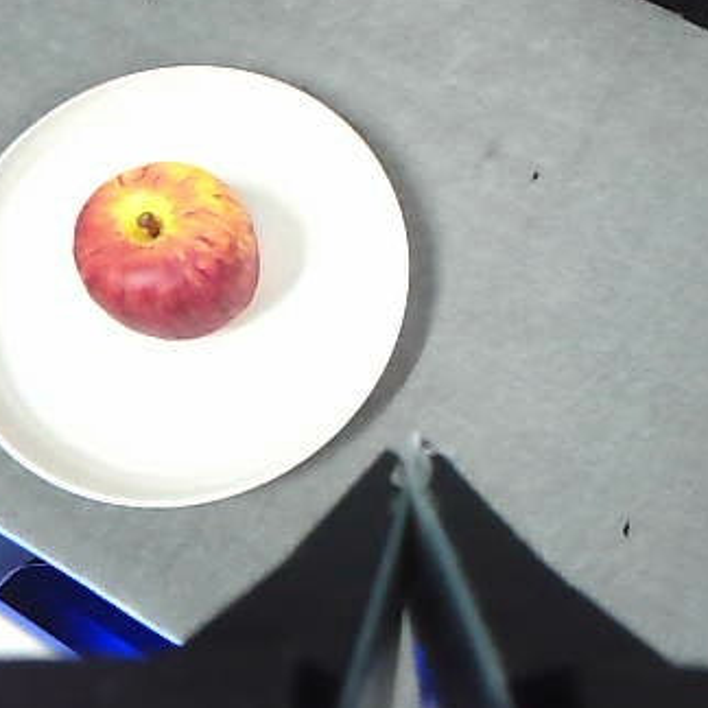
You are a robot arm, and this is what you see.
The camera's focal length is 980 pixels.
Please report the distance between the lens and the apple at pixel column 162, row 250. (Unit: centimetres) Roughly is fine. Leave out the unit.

38

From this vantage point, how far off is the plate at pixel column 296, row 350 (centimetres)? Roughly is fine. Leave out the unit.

43

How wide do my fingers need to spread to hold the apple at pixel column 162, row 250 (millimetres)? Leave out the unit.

72

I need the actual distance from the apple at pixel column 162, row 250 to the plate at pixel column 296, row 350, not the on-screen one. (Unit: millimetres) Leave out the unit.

80

